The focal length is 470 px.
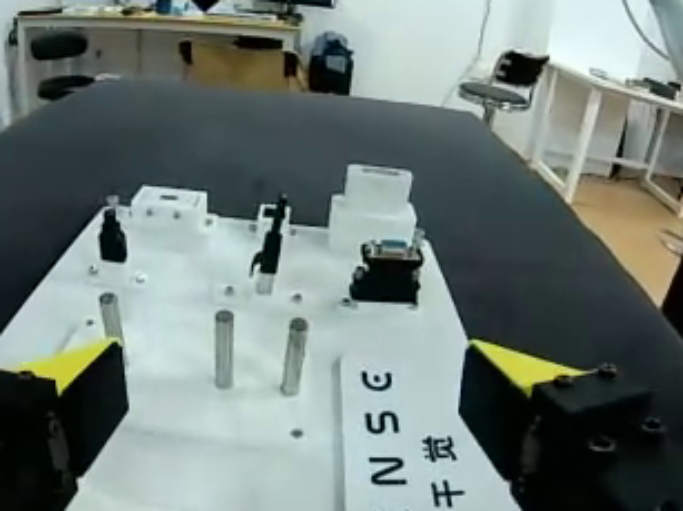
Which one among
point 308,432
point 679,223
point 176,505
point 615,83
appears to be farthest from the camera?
point 679,223

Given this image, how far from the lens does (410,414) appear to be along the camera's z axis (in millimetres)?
209

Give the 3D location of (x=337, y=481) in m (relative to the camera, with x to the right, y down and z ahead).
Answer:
(0.000, 0.091, 0.173)

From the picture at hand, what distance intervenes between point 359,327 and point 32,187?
0.312 meters

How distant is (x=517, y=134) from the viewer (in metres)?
2.874

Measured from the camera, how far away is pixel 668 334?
0.937 ft

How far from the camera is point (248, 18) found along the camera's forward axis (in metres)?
2.272

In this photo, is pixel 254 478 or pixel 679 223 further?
pixel 679 223

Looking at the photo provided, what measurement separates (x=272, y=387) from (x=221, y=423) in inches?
1.21

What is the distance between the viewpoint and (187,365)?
20.9cm

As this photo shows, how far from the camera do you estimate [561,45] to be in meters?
2.429

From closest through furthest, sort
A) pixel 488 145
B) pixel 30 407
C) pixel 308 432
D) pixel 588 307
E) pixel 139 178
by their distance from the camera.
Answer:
1. pixel 30 407
2. pixel 308 432
3. pixel 588 307
4. pixel 139 178
5. pixel 488 145

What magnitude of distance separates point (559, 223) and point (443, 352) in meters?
0.258

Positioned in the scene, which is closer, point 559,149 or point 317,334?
point 317,334

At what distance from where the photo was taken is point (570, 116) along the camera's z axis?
105.97 inches

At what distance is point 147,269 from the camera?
0.274m

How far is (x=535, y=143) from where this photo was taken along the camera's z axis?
2.739m

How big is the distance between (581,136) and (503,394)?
2.640 meters

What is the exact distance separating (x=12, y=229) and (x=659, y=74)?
371.3 centimetres

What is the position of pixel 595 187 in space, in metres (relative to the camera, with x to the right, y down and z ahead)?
(1.767, -0.397, 2.893)

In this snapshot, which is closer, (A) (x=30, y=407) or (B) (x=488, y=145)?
(A) (x=30, y=407)

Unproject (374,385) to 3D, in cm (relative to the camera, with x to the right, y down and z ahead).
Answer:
(1.7, 6.4, 22.3)

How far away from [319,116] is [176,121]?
0.690 feet
